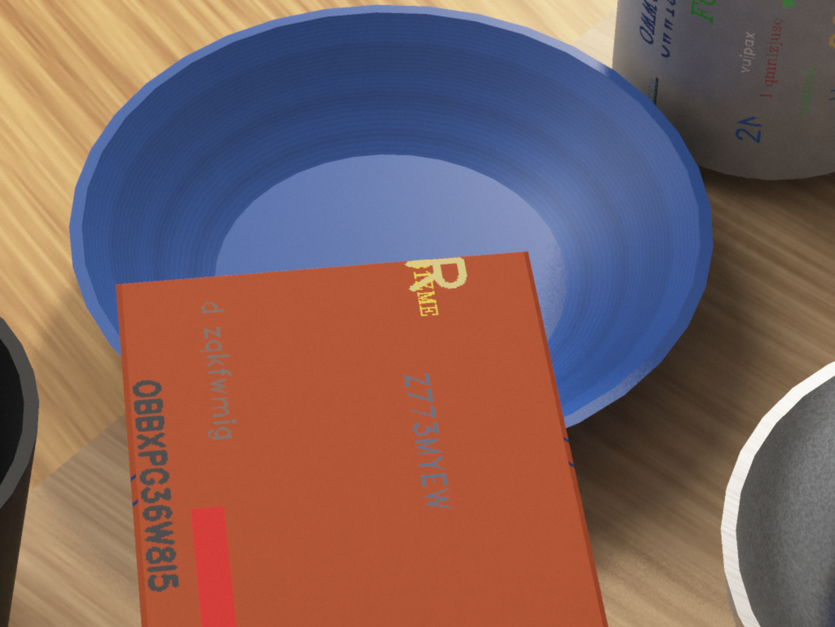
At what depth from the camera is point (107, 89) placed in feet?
2.405

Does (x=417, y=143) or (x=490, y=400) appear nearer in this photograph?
(x=490, y=400)

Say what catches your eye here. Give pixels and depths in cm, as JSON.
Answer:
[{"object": "plate", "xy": [408, 176], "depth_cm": 70.7}]

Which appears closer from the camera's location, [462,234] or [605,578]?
[605,578]

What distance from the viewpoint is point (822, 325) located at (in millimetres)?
680

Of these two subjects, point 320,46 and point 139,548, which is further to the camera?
point 320,46

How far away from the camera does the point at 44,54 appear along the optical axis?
742 millimetres

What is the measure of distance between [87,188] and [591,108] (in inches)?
5.02

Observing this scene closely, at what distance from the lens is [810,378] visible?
0.605 m

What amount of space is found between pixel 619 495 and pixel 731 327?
2.37 inches

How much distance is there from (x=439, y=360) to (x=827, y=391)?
9.37 inches

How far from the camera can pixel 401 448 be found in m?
0.374

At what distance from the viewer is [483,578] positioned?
360mm

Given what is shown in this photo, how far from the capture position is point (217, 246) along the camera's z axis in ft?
2.258

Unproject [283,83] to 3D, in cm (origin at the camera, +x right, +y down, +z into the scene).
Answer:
(-3.4, -5.8, 71.1)

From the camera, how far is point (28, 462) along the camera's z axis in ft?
1.800

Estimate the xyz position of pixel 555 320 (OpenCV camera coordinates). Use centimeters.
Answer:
(3.3, 0.2, 67.4)

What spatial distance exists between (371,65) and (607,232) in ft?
0.256
